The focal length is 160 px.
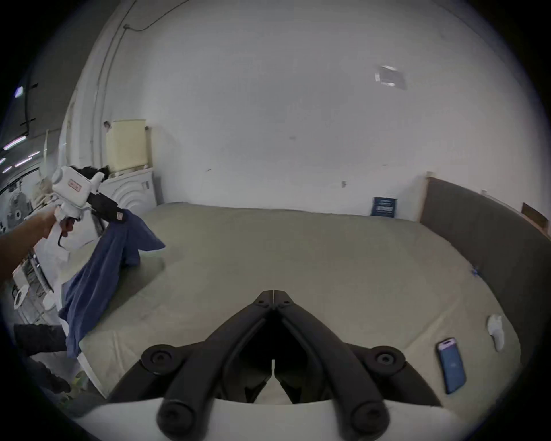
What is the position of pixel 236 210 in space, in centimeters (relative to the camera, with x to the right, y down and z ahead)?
(-26.3, -7.2, 108.0)

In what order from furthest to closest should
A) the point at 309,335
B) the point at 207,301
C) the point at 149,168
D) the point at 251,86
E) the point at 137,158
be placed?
the point at 149,168 → the point at 137,158 → the point at 251,86 → the point at 207,301 → the point at 309,335

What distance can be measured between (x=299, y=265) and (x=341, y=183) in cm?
69.3

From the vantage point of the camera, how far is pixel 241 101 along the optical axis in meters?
0.92

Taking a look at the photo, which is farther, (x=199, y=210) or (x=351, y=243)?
(x=199, y=210)

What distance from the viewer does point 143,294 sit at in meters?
0.35

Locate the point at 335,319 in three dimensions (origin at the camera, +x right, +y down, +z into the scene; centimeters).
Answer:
(14.0, 23.0, 31.9)

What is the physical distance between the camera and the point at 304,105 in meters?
0.85

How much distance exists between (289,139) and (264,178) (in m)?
0.31

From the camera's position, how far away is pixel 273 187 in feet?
3.60

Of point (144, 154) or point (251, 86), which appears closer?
point (251, 86)

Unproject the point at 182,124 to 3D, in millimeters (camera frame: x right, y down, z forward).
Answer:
(-781, -810, 1077)

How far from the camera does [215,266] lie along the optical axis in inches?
20.19

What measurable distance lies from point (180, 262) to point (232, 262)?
7.86 inches

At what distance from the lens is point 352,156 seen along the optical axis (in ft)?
2.95

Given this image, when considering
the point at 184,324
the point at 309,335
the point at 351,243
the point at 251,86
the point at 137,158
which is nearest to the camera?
the point at 309,335

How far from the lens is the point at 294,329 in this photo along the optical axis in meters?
0.07

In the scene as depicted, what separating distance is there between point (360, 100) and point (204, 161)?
1.20 metres

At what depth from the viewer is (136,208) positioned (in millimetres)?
1050

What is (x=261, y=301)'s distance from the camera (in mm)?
93

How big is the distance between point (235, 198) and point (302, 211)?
20.03 inches

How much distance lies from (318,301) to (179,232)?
0.72 meters

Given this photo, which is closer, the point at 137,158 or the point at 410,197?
the point at 410,197
